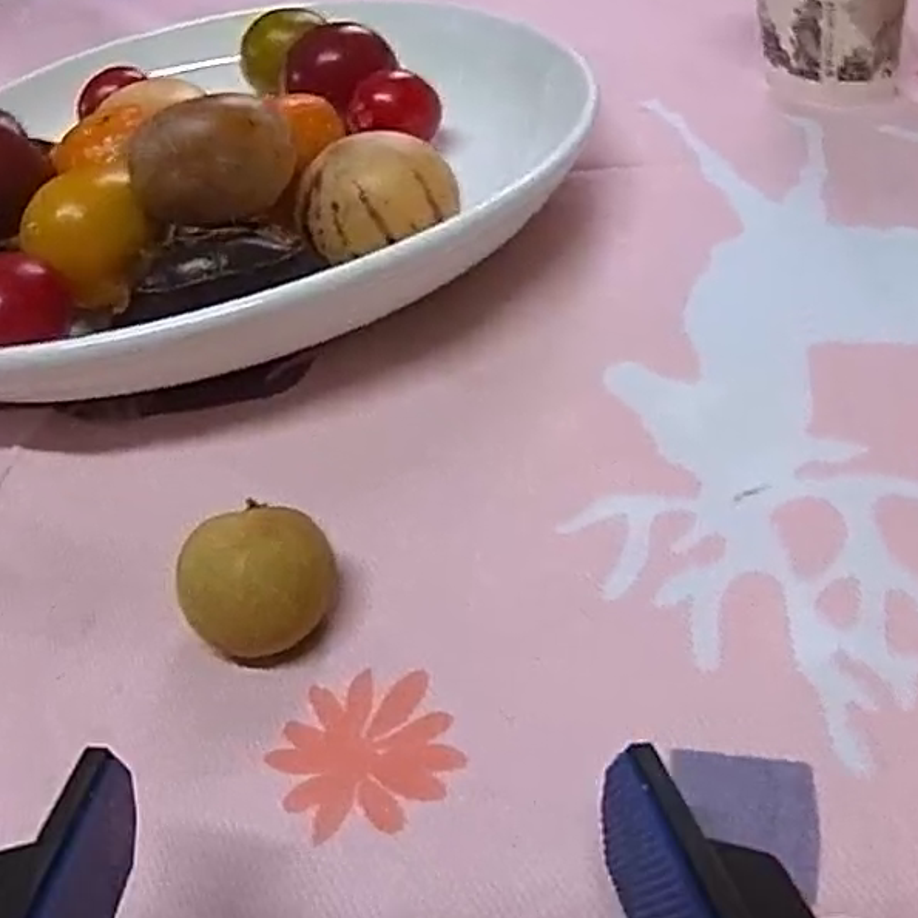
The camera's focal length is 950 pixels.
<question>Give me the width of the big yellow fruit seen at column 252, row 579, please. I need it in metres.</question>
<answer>about 0.029 meters</answer>
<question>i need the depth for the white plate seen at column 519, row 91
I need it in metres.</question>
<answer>about 0.291 meters</answer>
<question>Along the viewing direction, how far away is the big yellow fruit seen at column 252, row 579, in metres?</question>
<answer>about 0.161 meters</answer>
